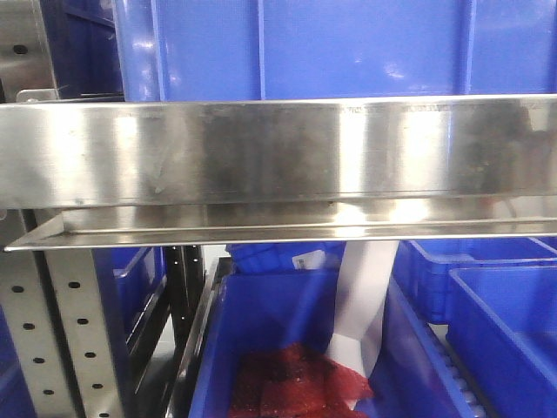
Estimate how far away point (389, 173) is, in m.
0.294
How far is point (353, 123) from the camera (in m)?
0.285
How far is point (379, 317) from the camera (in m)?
0.867
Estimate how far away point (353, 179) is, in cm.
29.5
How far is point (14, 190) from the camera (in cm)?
29.0
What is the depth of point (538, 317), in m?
0.962
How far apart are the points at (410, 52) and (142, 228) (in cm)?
23.3
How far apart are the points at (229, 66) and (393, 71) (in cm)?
11.2
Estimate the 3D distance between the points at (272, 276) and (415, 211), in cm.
60.5
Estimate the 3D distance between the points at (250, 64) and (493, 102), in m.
0.164
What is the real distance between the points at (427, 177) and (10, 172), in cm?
28.2
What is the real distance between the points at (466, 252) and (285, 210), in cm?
122.2
